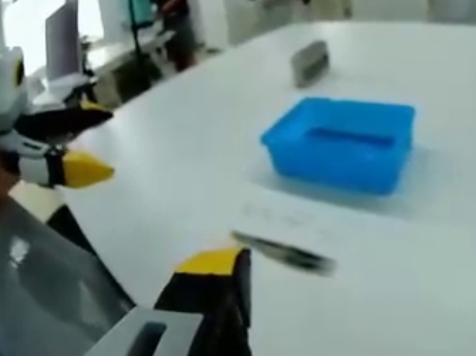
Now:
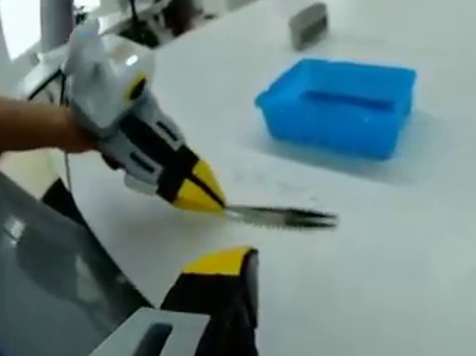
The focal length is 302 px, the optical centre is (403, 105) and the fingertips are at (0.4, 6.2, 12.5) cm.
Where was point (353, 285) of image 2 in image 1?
[357, 311]
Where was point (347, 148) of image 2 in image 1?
[350, 183]
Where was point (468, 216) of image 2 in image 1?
[469, 242]
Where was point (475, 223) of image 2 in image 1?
out of view
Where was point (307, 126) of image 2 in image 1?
[312, 163]
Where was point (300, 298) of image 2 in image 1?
[305, 322]
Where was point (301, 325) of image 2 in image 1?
[306, 342]
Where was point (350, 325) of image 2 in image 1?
[355, 347]
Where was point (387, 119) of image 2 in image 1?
[388, 155]
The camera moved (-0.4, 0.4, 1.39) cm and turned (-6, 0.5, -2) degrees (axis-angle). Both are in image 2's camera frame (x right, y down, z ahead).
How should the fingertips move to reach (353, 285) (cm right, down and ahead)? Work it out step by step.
In image 1: (357, 311)
Lens distortion: too large to triangulate
Estimated depth: about 20.2 cm
Right of the camera: about -3.9 cm
Down from the camera: about 14.0 cm
From the fingertips = (right, down, depth) - fingertips = (-3.9, 14.0, 20.2) - (0.4, 6.2, 12.5) = (-4.3, 7.8, 7.7) cm
Between the fingers? no
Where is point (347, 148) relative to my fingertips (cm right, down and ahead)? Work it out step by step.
In image 1: (350, 183)
Lens distortion: small
With the camera's turn undone = (350, 183) rotated by (6, -0.5, 2) degrees = (346, 148)
Shift in x = 346 - 347 = -1 px, too small to triangulate
Estimated depth: about 32.6 cm
Right of the camera: about -6.2 cm
Down from the camera: about 4.7 cm
From the fingertips = (right, down, depth) - fingertips = (-6.2, 4.7, 32.6) - (0.4, 6.2, 12.5) = (-6.6, -1.5, 20.1) cm
Between the fingers? no
